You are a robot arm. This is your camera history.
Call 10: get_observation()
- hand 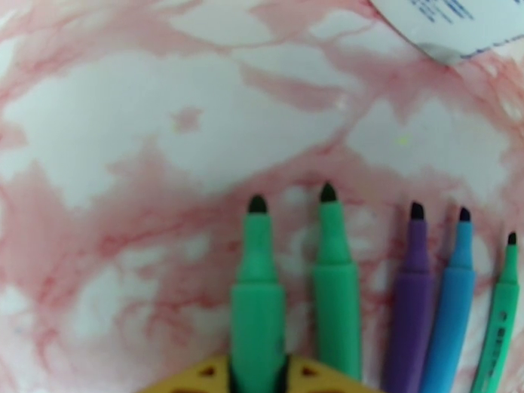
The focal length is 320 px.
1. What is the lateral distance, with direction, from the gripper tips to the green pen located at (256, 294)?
The side-to-side move that centers the gripper on the green pen located at (256, 294) is 0.4 centimeters to the left.
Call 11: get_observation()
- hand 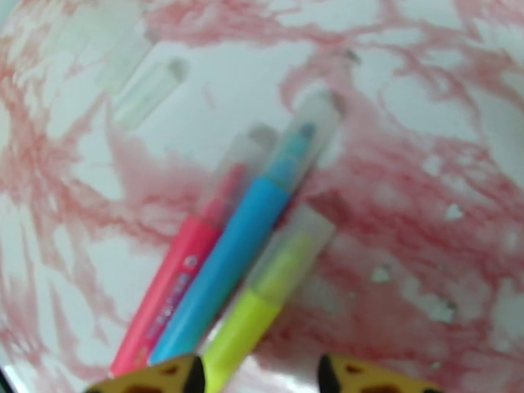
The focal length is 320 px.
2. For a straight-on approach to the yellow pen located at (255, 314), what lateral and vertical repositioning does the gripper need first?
To aim the arm at the yellow pen located at (255, 314), jog it 0.5 centimeters to the left and 0.5 centimeters up.
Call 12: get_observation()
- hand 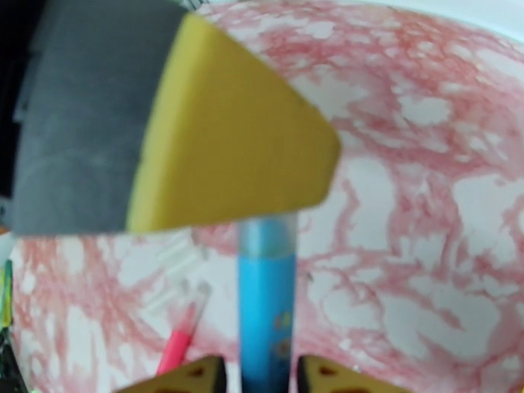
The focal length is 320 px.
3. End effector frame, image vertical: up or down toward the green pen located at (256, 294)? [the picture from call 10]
In the camera picture, the vertical way to aim at the green pen located at (256, 294) is up.
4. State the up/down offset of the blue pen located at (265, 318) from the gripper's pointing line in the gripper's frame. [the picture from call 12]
In the wrist camera image, the vertical offset of the blue pen located at (265, 318) from the gripper's pointing line is 2.9 centimeters up.
